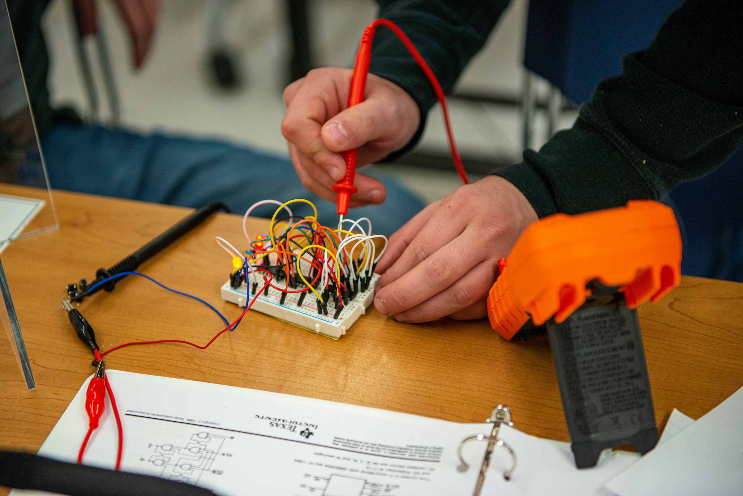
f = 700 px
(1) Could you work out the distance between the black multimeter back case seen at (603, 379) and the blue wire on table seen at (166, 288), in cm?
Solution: Roughly 31.2cm in a straight line.
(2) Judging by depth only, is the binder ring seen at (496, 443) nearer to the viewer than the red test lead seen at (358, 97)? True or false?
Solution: True.
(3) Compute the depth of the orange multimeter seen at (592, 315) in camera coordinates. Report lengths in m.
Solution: About 0.392m from the camera.
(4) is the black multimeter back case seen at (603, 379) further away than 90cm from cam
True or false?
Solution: False.
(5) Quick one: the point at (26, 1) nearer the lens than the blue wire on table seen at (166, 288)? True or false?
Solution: False.
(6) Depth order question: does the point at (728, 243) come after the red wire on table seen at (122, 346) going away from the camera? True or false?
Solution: True.
